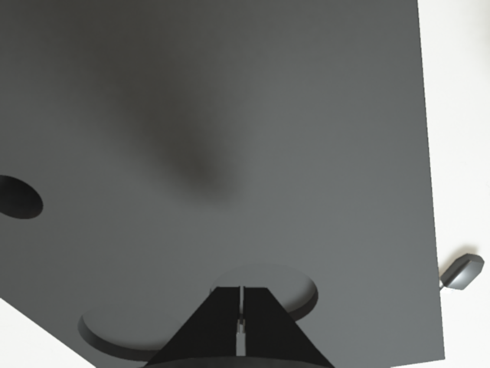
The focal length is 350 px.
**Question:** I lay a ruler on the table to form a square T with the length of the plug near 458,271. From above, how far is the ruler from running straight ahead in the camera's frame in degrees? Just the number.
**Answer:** 79

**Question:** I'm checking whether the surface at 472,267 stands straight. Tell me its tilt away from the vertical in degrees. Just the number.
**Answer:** 79

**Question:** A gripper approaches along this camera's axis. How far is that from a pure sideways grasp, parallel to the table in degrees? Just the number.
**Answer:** 52

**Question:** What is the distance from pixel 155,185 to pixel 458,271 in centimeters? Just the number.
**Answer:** 16.1

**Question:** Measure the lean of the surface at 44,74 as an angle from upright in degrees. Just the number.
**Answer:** 90

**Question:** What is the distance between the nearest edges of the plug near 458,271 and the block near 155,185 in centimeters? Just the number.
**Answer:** 0.9

